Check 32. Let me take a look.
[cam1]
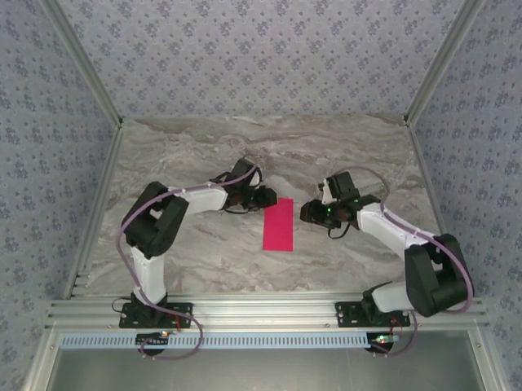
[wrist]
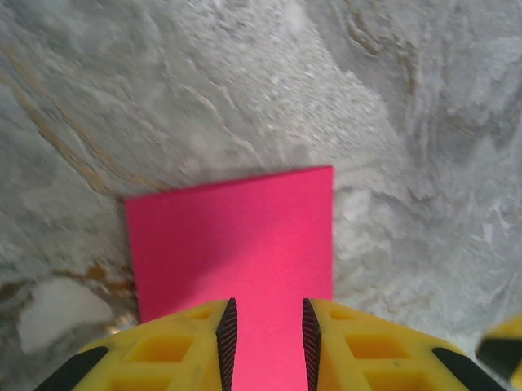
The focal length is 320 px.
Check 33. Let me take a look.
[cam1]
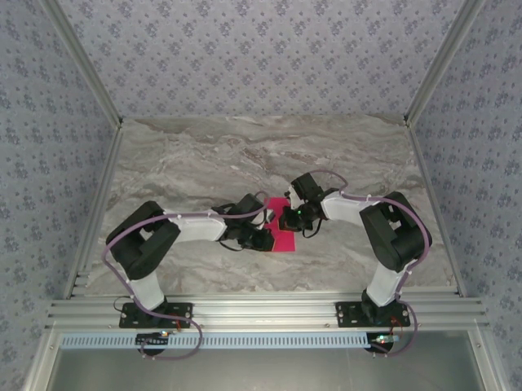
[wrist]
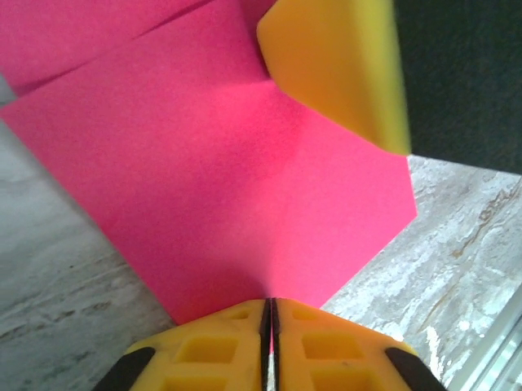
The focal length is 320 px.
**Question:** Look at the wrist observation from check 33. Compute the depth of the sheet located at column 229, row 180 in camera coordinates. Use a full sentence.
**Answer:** Measured from the camera, the sheet located at column 229, row 180 is 7.9cm away.

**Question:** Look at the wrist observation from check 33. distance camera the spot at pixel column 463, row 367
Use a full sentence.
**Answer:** By my estimate, the spot at pixel column 463, row 367 is 18.9cm from the camera.

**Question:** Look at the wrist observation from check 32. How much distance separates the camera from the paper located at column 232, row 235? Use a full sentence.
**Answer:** Relative to the camera, the paper located at column 232, row 235 sits at a depth of 11.5cm.

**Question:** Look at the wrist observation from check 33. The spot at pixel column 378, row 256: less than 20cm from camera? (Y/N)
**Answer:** Y

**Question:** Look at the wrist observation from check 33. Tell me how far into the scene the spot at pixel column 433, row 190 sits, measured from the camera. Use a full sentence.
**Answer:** The camera is separated from the spot at pixel column 433, row 190 by 13.2cm.

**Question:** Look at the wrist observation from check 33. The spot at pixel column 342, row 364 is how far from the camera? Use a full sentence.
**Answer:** By my estimate, the spot at pixel column 342, row 364 is 5.7cm from the camera.

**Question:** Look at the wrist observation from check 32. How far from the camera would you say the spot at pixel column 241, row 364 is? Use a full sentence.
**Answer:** The spot at pixel column 241, row 364 lies at roughly 12.6cm from the camera.

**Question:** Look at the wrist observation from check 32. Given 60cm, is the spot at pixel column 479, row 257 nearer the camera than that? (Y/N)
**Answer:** Y

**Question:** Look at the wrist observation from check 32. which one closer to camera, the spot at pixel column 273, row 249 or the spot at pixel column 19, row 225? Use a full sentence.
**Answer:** The spot at pixel column 273, row 249 and the spot at pixel column 19, row 225 differ in depth, and the closer of them is the spot at pixel column 19, row 225.

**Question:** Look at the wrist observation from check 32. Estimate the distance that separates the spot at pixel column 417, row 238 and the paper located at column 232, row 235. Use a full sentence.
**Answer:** The paper located at column 232, row 235 lies at a distance from the spot at pixel column 417, row 238 of about 15.5cm.

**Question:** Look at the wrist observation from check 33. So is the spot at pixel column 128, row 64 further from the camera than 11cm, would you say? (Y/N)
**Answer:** N

